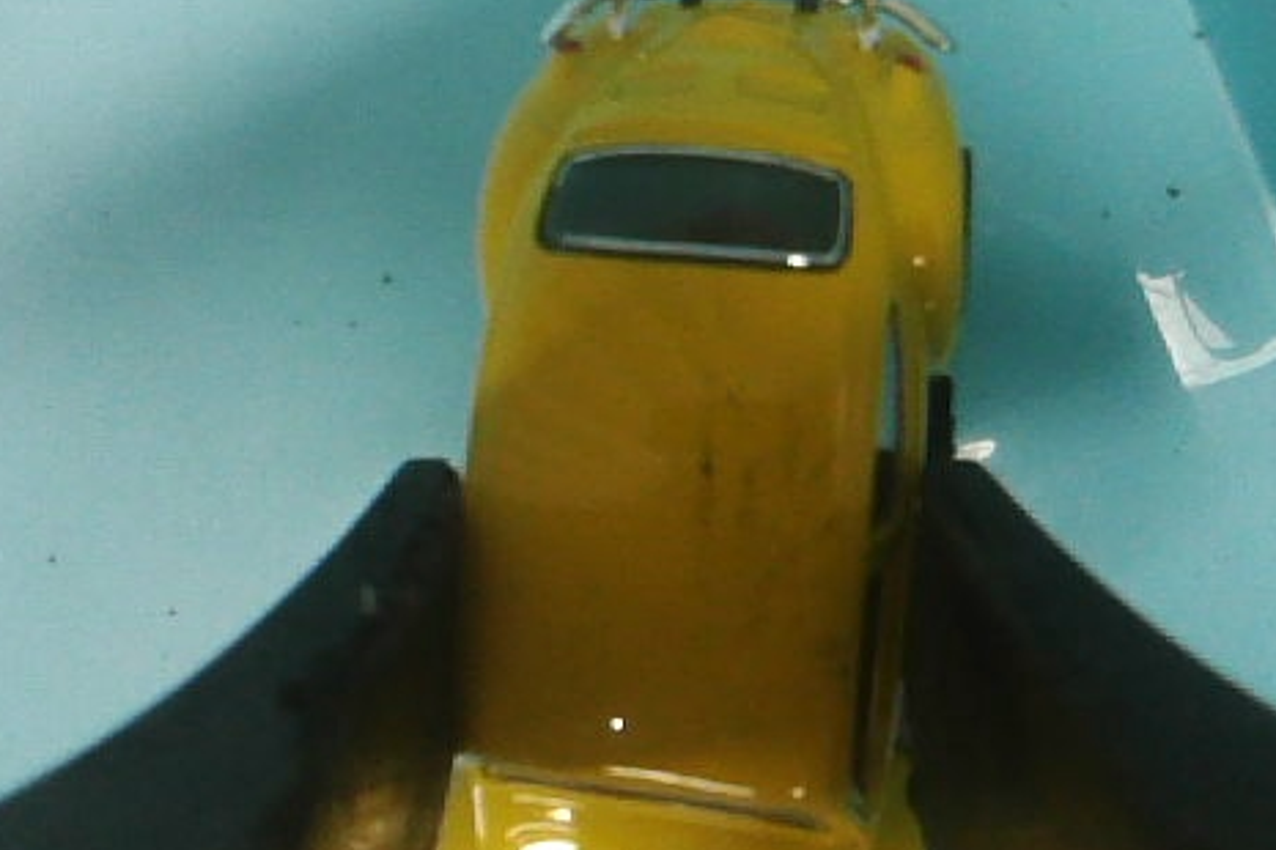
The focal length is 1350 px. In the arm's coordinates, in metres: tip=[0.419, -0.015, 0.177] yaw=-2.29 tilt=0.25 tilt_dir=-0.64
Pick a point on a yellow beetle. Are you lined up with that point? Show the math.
Yellow beetle: at (698, 467)
Spot straight below the gripper: (680, 628)
Gap right in the picture ≈ 0.001 m
Gap up in the picture ≈ 0.018 m
Picture right, in the arm's axes = (cos(yaw), sin(yaw)) = (cos(-2.29), sin(-2.29)) = (-0.659, -0.752)
Picture up, in the arm's axes = (-sin(yaw), cos(yaw)) = (0.752, -0.659)
Move = gap right × picture right + gap up × picture up = 0.001 × (-0.659, -0.752) + 0.018 × (0.752, -0.659) = (0.013, -0.013) m
New position = tip + move = (0.419, -0.015) + (0.013, -0.013) = (0.432, -0.028) m
Length of the move = √(0.013² + (-0.013)²) = 0.018 m
Lined up (within 0.02 m)? 0.018 < 0.02, so yes
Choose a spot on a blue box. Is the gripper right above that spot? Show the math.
Blue box: at (138, 53)
Spot straight below the gripper: (680, 628)
Gap right in the picture ≈ -0.069 m
Gap up in the picture ≈ 0.049 m
Picture right, in the arm's axes = (cos(yaw), sin(yaw)) = (cos(-2.29), sin(-2.29)) = (-0.659, -0.752)
Picture up, in the arm's axes = (-sin(yaw), cos(yaw)) = (0.752, -0.659)
Move = gap right × picture right + gap up × picture up = -0.069 × (-0.659, -0.752) + 0.049 × (0.752, -0.659) = (0.082, 0.020) m
New position = tip + move = (0.419, -0.015) + (0.082, 0.020) = (0.501, 0.005) m
Length of the move = √(0.082² + 0.020²) = 0.084 m
Lined up (within 0.02 m)? 0.084 ≥ 0.02, so no
